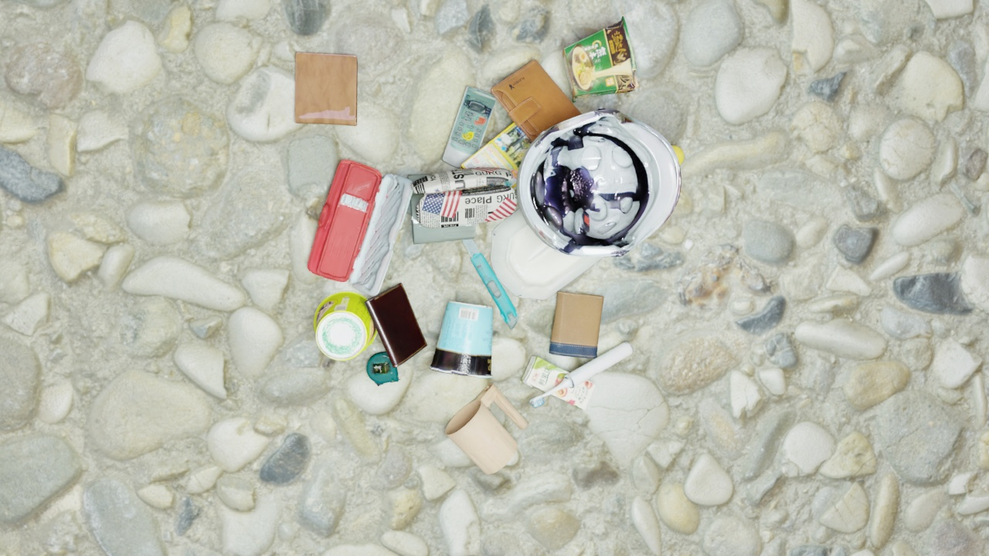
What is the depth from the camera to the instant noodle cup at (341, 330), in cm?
116.2
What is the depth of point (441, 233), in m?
1.144
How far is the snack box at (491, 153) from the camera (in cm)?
118.6
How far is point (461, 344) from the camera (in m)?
1.150
